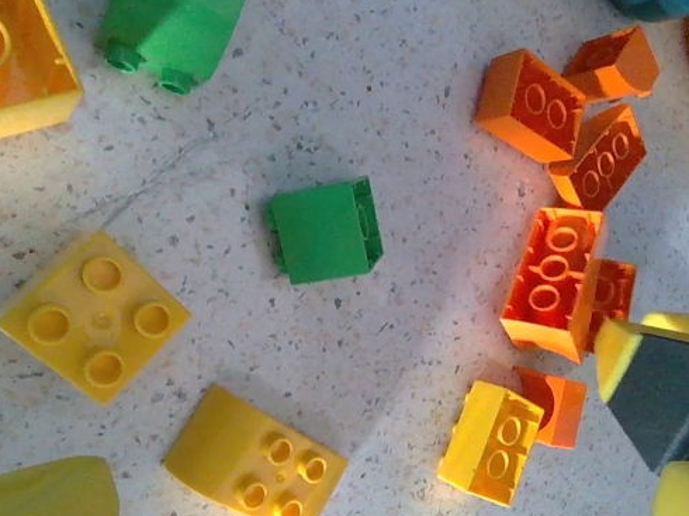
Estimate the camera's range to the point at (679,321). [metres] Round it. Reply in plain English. Measured from the camera, the point at (679,321) is 0.26 metres away.
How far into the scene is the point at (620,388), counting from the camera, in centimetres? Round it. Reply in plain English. The point at (620,388) sits 22 centimetres from the camera.
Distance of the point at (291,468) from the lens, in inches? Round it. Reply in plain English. The distance from the camera to the point at (291,468) is 7 inches.
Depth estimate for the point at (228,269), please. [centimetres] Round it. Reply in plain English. The distance between the lens and the point at (228,269) is 19 centimetres.
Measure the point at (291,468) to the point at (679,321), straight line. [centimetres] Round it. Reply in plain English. The 3D distance between the point at (291,468) and the point at (679,321) comes to 20 centimetres.
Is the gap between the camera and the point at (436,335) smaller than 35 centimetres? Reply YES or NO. YES
